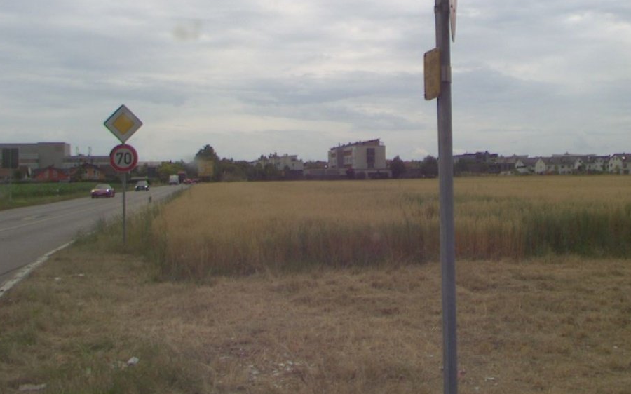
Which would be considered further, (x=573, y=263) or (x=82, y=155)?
(x=82, y=155)

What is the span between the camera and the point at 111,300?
8.94m

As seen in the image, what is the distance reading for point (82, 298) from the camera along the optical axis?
9.13m

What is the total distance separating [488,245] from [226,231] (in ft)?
16.3

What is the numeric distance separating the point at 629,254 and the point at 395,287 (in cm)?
609

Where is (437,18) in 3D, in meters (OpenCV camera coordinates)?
(0.51, -0.71, 2.81)

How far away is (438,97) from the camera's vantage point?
2.83 meters

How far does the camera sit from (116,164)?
1511cm

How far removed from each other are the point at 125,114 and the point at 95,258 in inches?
131

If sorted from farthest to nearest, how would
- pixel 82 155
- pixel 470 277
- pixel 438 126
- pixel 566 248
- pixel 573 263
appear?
pixel 82 155
pixel 566 248
pixel 573 263
pixel 470 277
pixel 438 126

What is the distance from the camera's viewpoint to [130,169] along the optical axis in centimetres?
1516

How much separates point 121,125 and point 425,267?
7417mm

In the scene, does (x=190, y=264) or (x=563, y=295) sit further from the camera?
(x=190, y=264)

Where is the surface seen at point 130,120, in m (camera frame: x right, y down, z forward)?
(-4.01, -1.60, 15.22)

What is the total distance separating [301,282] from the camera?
9.72 m

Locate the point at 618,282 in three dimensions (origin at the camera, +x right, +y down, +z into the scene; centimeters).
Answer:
(452, 122, 1006)

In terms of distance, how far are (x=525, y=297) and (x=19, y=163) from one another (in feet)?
174

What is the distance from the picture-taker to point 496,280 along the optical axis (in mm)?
10271

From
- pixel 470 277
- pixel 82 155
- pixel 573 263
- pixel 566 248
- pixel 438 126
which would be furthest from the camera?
pixel 82 155

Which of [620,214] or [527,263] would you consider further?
[620,214]

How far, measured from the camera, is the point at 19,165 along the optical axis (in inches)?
2177

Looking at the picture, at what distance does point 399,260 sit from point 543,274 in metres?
2.63

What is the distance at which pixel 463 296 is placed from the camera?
29.9 feet
